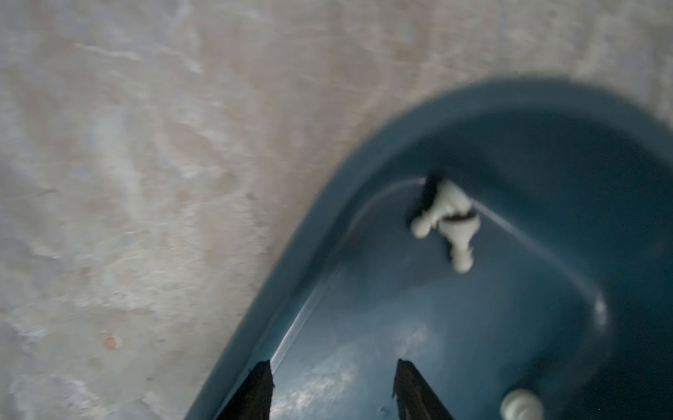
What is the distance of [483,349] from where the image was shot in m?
0.126

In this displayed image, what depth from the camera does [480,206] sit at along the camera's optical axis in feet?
0.398

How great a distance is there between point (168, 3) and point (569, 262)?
0.683ft

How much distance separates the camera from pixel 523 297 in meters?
0.124

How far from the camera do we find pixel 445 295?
0.408 feet

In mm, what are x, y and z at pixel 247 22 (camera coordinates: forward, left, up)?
(113, 37, 73)

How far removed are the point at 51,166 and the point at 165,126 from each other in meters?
0.056

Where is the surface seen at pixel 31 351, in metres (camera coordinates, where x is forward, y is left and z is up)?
(0.126, 0.160, -0.069)

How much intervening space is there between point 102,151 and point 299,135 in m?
0.090

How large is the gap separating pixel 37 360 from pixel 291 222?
0.152 meters

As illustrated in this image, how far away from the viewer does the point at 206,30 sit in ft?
0.371

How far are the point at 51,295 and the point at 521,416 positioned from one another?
24.4 centimetres

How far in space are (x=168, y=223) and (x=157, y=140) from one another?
36 mm

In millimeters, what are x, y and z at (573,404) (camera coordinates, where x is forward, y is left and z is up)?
(125, -121, -93)

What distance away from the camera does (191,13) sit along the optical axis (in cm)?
11.2

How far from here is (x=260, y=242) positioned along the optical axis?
0.399ft

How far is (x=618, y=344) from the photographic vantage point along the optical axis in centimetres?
12.1

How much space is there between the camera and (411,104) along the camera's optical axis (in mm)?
117
